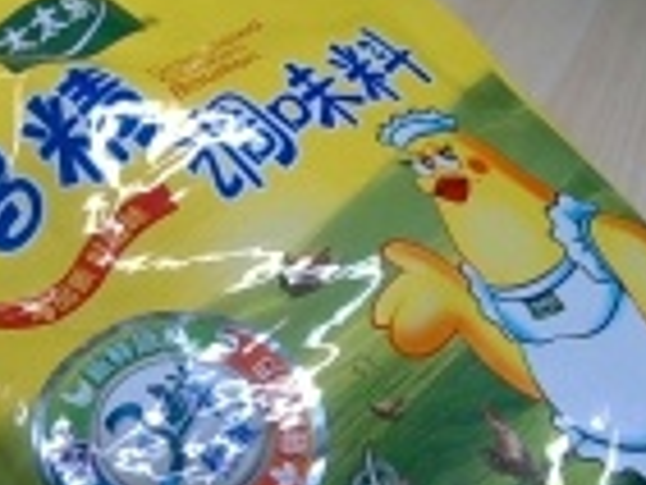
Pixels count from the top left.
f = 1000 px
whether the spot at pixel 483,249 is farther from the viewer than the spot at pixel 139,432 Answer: yes
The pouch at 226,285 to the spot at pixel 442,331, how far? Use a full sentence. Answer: The pouch at 226,285 and the spot at pixel 442,331 are 3.6 cm apart.
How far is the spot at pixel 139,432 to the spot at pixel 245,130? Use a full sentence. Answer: The 3D distance between the spot at pixel 139,432 and the spot at pixel 245,130 comes to 6.1 cm.
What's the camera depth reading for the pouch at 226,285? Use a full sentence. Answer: In camera coordinates, the pouch at 226,285 has a depth of 16.3 cm.
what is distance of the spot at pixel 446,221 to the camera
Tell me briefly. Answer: The spot at pixel 446,221 sits 17.8 cm from the camera.
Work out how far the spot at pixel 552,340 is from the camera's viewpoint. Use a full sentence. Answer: The distance from the camera to the spot at pixel 552,340 is 16.9 cm.
